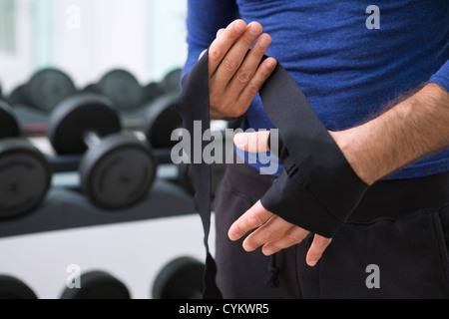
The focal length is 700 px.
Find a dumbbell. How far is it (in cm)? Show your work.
Location: (103, 151)
Opposite edges: (64, 100), (140, 199)
Span in the image = √((140 - 64)² + (199 - 100)²) = 125 px
Real span ≈ 27.0 cm
Distance = focal length × real span / span in the image = 700 × 27.0 / 125 = 151.2 cm
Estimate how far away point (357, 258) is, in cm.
71.0
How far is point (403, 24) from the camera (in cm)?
66.2
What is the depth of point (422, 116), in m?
0.568
